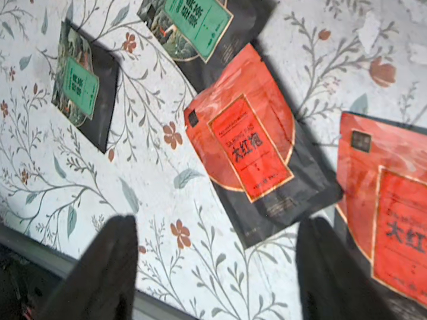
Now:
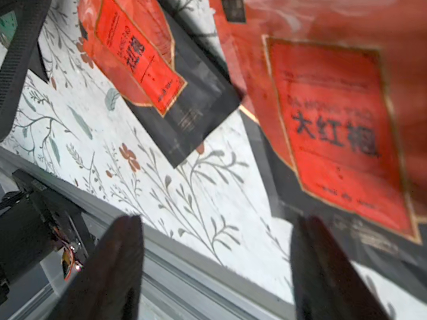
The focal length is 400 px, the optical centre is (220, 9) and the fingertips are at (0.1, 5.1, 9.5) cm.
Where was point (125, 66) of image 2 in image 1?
[228, 154]
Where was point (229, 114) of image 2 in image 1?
[325, 207]
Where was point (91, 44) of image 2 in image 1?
[197, 131]
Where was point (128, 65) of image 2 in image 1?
[234, 154]
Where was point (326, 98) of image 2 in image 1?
[420, 218]
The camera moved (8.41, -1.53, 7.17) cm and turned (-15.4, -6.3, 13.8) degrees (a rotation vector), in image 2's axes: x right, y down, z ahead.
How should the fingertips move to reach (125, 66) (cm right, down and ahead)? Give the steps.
In image 1: (228, 154)
Lens distortion: small
Corrected for the turn = (228, 154) rotated by (15.4, 6.3, -13.8) degrees = (291, 32)
Shift in x = 291 - 125 = 166 px
Pixels from centre = 291 - 220 = 71 px
Depth = (focal length * move right - pixels from centre * move ahead) / shift = (400 * 8.41 - 71 * 7.17) / 166 = (3364 - 509.07) / 166 = 2854.93 / 166 = 17.2 cm
Right of the camera: about -4.1 cm
Down from the camera: about 2.3 cm
From the fingertips = (right, down, depth) - fingertips = (-4.1, 2.3, 17.2) - (0.1, 5.1, 9.5) = (-4.2, -2.8, 7.7) cm
Is that point where the fingertips would close? no
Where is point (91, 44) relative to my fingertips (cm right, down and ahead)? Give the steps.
In image 1: (197, 131)
Lens distortion: small
Corrected for the turn = (197, 131) rotated by (15.4, 6.3, -13.8) degrees = (257, 18)
Shift in x = 257 - 91 = 166 px
Pixels from centre = 257 - 220 = 37 px
Depth = (focal length * move right - pixels from centre * move ahead) / shift = (400 * 8.41 - 37 * 7.17) / 166 = (3364 - 265.29) / 166 = 3098.71 / 166 = 18.7 cm
Right of the camera = (x - centre x) * depth / focal length = (91 - 220) * 18.7 / 400 = -6.0 cm
Down from the camera = (y - centre y) * depth / focal length = (44 - 9) * 18.7 / 400 = 1.6 cm
From the fingertips = (right, down, depth) - fingertips = (-6.0, 1.6, 18.7) - (0.1, 5.1, 9.5) = (-6.1, -3.5, 9.2) cm
Is that point where the fingertips would close? no
